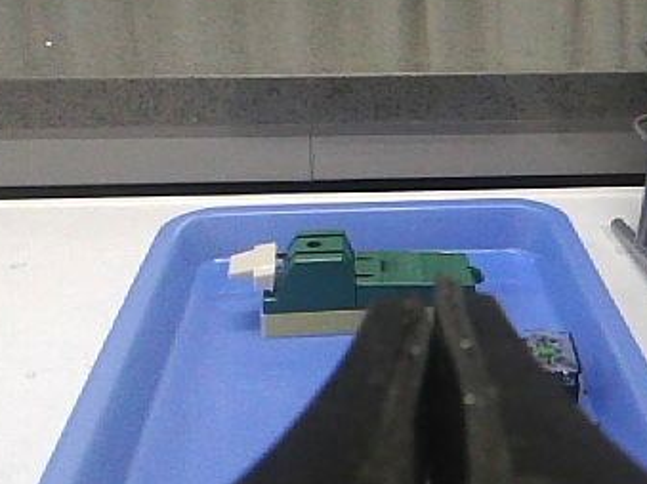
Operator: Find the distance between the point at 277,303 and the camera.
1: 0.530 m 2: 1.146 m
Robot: 1
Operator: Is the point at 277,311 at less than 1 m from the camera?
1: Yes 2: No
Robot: 1
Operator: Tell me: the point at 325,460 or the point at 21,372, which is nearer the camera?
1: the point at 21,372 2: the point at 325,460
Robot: 2
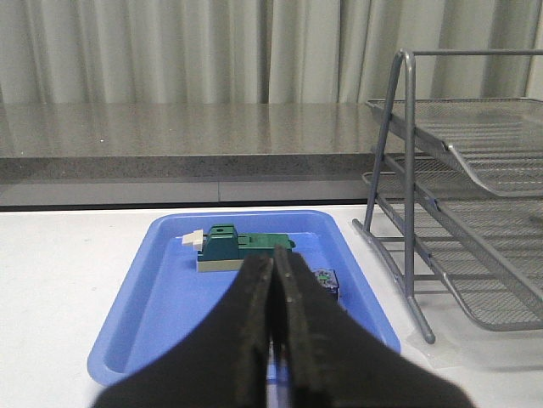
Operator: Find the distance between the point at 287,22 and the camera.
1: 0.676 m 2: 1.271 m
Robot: 2
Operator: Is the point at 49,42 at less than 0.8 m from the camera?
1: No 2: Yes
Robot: 1
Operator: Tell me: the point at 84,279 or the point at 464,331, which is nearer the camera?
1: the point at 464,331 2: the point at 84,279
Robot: 1
